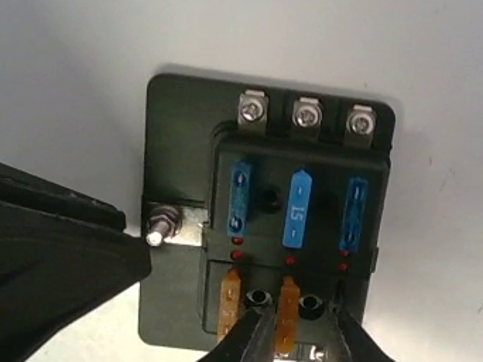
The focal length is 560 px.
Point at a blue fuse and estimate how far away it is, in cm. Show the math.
Location: (300, 185)
Endpoints: (292, 248), (303, 170)
Size in pixels = √((303 − 292)² + (248 − 170)²) = 79 px
Real size ≈ 2.2 cm
Distance = focal length × real size ÷ size in pixels = 560 × 2.2 ÷ 79 = 15.6 cm
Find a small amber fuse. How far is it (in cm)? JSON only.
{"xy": [287, 307], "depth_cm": 15.8}
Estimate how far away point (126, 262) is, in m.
0.149
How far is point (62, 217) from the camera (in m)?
0.126
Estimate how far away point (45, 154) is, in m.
0.164
